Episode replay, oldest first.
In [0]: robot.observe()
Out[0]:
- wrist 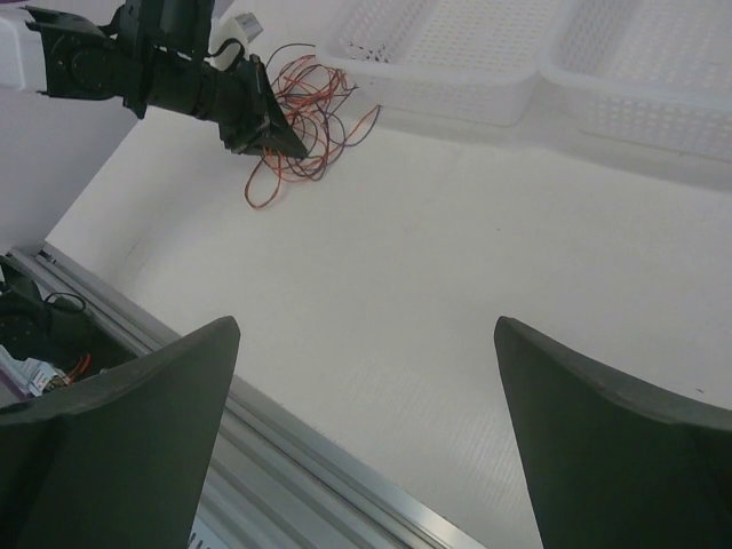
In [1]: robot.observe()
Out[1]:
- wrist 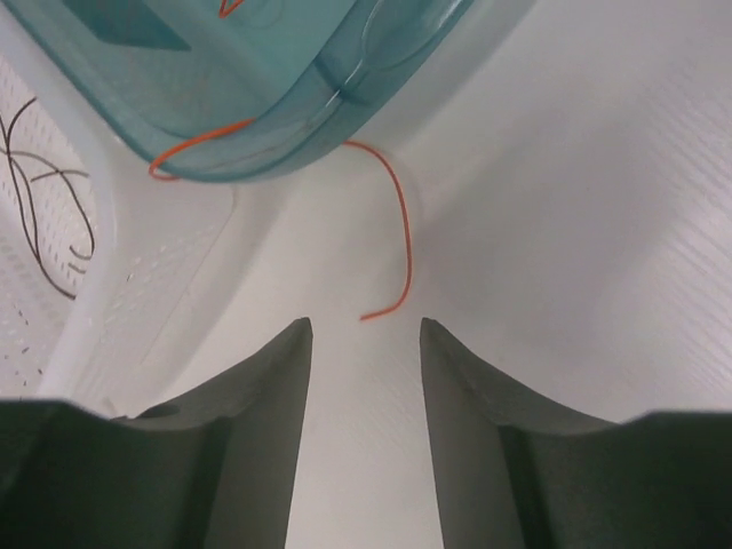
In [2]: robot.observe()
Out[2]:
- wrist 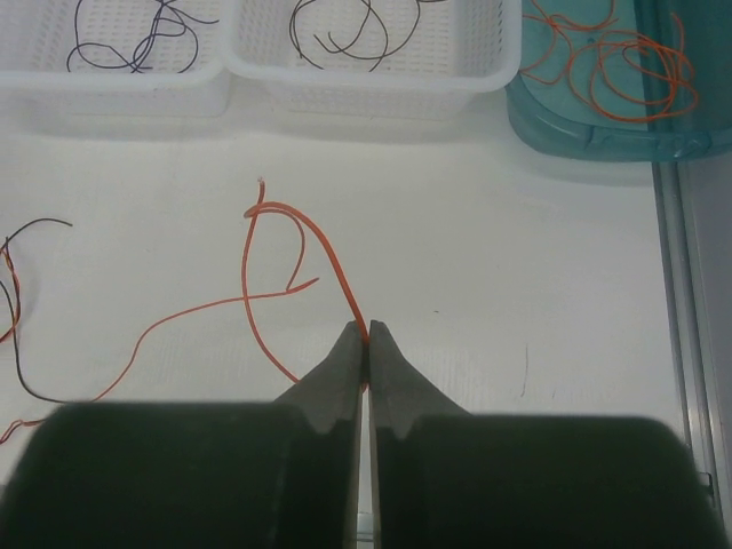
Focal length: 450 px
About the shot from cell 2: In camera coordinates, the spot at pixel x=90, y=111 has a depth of 0.49 meters.
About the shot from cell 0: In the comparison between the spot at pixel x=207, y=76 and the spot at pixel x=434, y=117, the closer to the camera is the spot at pixel x=207, y=76.
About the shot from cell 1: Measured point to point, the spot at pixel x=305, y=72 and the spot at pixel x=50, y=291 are 0.34 meters apart.
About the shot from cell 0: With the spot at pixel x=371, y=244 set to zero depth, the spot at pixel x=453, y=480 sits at -0.13 meters.
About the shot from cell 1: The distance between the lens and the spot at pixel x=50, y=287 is 0.37 meters.
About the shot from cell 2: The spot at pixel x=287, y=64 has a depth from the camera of 0.50 meters.
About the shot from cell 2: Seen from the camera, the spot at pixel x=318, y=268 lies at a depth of 0.45 meters.
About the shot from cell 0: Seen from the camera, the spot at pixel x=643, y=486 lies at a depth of 0.07 meters.
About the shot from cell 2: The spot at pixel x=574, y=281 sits 0.44 meters from the camera.
